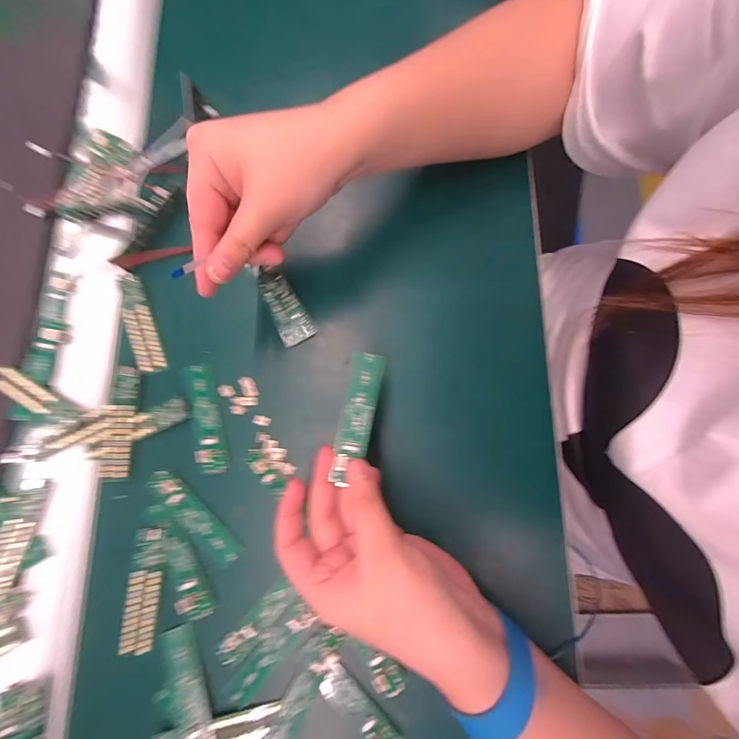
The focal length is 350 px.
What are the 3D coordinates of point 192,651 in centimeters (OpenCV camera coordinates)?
(-12.0, 19.1, 23.4)

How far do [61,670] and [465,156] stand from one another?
0.470 m

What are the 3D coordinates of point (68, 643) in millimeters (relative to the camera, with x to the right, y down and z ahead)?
(-210, 192, 242)

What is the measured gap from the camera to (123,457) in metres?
0.260

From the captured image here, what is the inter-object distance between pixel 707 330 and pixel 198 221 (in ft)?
0.898

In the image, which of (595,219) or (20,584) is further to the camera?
(595,219)

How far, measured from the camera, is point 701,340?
0.179 meters

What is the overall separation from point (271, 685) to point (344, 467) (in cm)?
16.0

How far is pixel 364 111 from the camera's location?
0.188m

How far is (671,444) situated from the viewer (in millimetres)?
185

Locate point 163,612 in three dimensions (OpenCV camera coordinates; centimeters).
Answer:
(-14.2, 16.8, 23.8)

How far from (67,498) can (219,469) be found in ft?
0.379

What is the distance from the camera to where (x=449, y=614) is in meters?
0.170

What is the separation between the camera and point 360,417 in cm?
22.1

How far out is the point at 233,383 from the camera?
0.890 ft

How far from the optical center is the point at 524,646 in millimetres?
194

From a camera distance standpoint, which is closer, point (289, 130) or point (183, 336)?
point (289, 130)

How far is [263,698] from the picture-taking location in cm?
23.0

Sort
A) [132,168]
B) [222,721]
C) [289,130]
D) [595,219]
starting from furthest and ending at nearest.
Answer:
[595,219] → [132,168] → [222,721] → [289,130]

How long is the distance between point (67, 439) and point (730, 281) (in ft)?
1.399

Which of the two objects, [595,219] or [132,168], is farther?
[595,219]

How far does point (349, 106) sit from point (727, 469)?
26.4 centimetres

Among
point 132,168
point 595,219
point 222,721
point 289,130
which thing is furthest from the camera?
point 595,219
